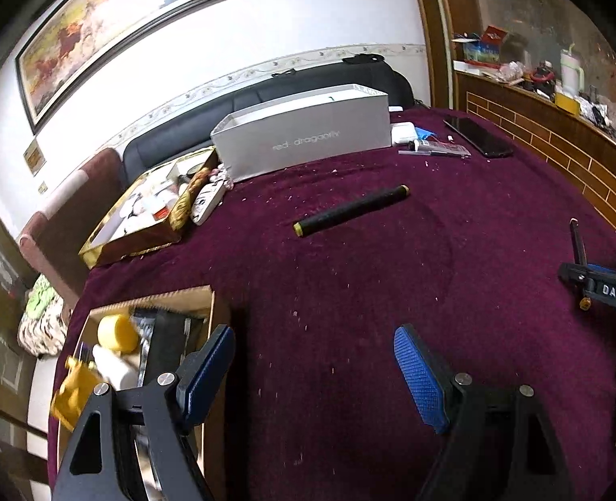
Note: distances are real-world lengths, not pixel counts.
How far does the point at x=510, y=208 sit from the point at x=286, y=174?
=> The straight-line distance between the point at x=286, y=174 and the point at x=510, y=208 is 13.1 inches.
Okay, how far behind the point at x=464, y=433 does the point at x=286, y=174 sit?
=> The difference in camera distance, the point at x=286, y=174 minus the point at x=464, y=433, is 13.2 inches.
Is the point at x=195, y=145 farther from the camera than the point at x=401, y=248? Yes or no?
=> yes
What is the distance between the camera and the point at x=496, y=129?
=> The z-distance from the camera to the point at x=496, y=129 is 14.9 inches.
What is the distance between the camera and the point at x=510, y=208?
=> The image puts the point at x=510, y=208 at a depth of 9.3 inches.
